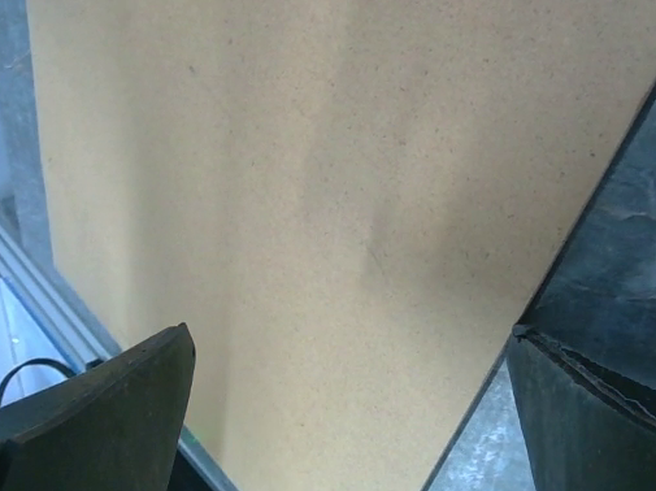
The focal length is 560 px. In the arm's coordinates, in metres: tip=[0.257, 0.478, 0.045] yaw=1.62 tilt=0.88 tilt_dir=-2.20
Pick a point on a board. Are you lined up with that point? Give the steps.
Board: pixel (326, 195)
Spot straight below the gripper: (424, 299)
Error right in the image ≈ -0.041 m
Error up in the image ≈ 0.026 m
Image right, in the arm's axes = (cos(yaw), sin(yaw)) = (cos(1.62), sin(1.62)) = (-0.049, 0.999)
Image up, in the arm's axes = (-sin(yaw), cos(yaw)) = (-0.999, -0.049)
Move = error right * image right + error up * image up = -0.041 * (-0.049, 0.999) + 0.026 * (-0.999, -0.049) = (-0.024, -0.042) m
Target = tip + move = (0.257, 0.478) + (-0.024, -0.042) = (0.233, 0.436) m
Distance to move = sqrt((-0.024)^2 + (-0.042)^2) = 0.048 m
Lined up (within 0.02 m)? 0.048 >= 0.02, so no
